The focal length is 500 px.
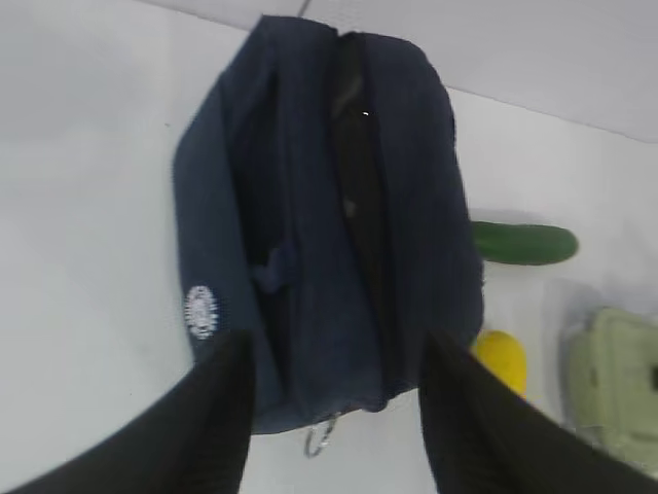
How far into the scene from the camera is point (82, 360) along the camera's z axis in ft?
1.01

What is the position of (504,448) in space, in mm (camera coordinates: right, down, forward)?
(24, 30, 71)

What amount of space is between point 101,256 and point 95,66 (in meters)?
0.15

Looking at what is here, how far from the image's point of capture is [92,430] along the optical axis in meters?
0.30

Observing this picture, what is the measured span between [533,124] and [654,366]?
11.67 inches

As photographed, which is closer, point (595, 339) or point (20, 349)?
point (20, 349)

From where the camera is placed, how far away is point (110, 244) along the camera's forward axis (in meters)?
0.34

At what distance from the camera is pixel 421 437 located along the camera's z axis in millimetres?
389

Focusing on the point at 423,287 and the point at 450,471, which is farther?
the point at 423,287

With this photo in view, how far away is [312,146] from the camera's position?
0.27m

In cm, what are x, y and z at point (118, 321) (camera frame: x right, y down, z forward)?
(-13.4, 5.8, 32.3)

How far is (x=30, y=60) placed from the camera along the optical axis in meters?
0.36

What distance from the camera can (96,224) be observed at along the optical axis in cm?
33.9

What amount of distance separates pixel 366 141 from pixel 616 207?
0.48 meters

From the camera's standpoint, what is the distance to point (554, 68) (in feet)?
1.89

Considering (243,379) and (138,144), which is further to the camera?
(138,144)

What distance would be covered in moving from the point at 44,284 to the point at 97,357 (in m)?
0.06
